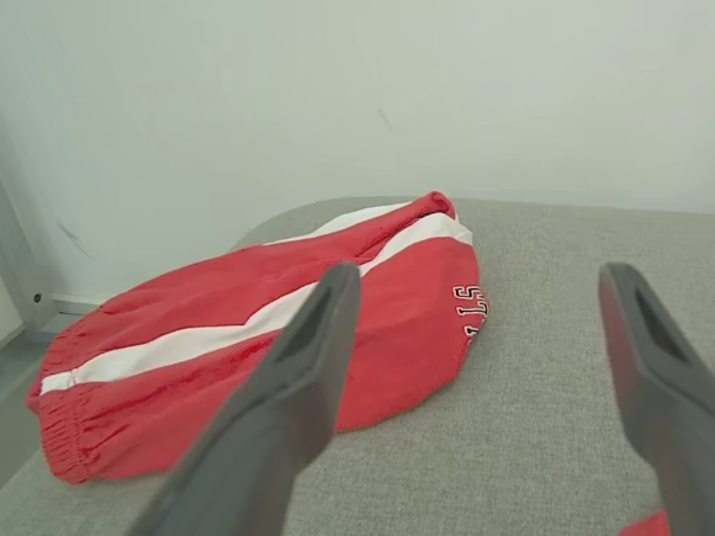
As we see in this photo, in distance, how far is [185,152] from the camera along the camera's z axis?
2.407ft

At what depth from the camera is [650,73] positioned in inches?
20.69

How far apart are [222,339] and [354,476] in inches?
4.29

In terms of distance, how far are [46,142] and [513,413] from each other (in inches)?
27.96

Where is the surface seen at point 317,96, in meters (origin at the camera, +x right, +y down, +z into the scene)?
(-0.042, -0.182, 0.645)

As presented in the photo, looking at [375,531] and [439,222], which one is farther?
[439,222]

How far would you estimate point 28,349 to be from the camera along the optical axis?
931 millimetres

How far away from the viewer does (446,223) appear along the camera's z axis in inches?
13.97

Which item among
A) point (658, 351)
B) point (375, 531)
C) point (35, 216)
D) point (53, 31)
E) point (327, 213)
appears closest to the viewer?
point (658, 351)

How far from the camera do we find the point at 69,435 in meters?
0.296

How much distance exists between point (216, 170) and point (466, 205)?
361 mm

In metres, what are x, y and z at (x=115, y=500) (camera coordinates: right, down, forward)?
(-0.105, 0.102, 0.294)

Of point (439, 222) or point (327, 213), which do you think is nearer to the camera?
point (439, 222)

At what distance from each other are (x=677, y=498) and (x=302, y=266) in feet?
1.012

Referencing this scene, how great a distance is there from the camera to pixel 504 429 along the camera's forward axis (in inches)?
10.71

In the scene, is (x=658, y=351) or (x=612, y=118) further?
(x=612, y=118)

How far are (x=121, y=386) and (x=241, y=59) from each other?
44.0 centimetres

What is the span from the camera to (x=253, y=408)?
81 millimetres

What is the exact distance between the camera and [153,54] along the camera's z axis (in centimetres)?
67.8

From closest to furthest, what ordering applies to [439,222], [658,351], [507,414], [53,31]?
[658,351] < [507,414] < [439,222] < [53,31]

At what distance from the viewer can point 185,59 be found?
670 millimetres

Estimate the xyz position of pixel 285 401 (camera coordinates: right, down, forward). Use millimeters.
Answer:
(-9, 17, 82)

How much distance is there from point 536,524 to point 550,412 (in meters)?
0.055
